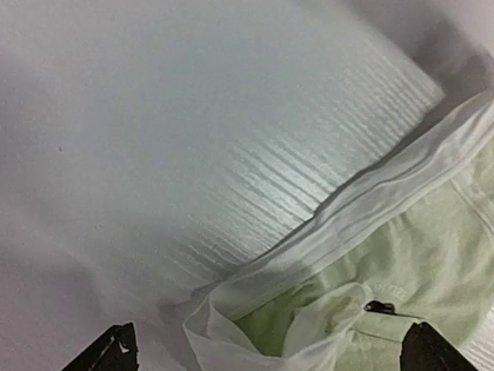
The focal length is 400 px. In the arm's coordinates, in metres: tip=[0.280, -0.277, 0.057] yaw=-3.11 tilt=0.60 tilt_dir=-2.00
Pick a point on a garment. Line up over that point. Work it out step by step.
Garment: pixel (415, 238)
Spot straight below the gripper: (227, 295)
Gap right in the picture ~ 0.082 m
Gap up in the picture ~ 0.017 m
Picture right, in the arm's axes = (cos(yaw), sin(yaw)) = (cos(-3.11), sin(-3.11)) = (-1.000, -0.032)
Picture up, in the arm's axes = (-sin(yaw), cos(yaw)) = (0.032, -1.000)
Move = gap right * picture right + gap up * picture up = 0.082 * (-1.000, -0.032) + 0.017 * (0.032, -1.000) = (-0.081, -0.020) m
Target = tip + move = (0.280, -0.277) + (-0.081, -0.020) = (0.199, -0.297) m
Length of the move = sqrt((-0.081)**2 + (-0.020)**2) = 0.083 m
Lined up to begin with (within 0.02 m)? 0.083 >= 0.02, so no
